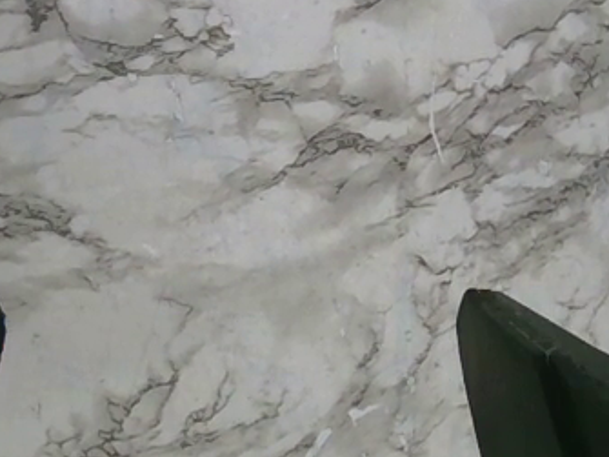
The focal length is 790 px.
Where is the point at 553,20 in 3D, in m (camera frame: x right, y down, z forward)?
(0.123, -0.103, 0.396)

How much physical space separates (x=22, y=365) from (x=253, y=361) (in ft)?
0.322

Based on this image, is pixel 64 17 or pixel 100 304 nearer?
pixel 64 17

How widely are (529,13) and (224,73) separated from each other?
17.0 centimetres

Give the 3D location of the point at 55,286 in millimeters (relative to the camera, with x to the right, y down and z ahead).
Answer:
(-90, 21, 279)

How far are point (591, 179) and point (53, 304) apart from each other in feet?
0.978

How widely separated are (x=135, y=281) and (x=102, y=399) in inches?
1.86

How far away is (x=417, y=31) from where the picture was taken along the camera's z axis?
0.348 meters

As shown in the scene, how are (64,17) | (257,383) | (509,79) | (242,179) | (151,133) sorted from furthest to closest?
(509,79) > (257,383) > (242,179) > (151,133) > (64,17)

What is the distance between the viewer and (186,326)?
313 millimetres

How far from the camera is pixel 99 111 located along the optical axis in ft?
0.901

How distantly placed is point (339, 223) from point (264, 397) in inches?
3.24

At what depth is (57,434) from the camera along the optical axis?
0.292 m

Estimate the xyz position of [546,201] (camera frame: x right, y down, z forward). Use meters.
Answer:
(0.126, -0.015, 0.421)

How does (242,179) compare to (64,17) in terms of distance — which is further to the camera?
(242,179)

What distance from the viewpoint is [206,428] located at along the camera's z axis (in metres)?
0.329

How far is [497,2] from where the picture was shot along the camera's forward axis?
1.220 feet

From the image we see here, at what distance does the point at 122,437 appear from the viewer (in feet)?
1.009

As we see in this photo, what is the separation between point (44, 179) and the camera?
26.9 centimetres

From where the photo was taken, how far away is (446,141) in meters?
0.371

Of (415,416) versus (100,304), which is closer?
(100,304)

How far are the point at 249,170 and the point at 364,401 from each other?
0.132 meters

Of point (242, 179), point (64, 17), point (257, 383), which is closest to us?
point (64, 17)
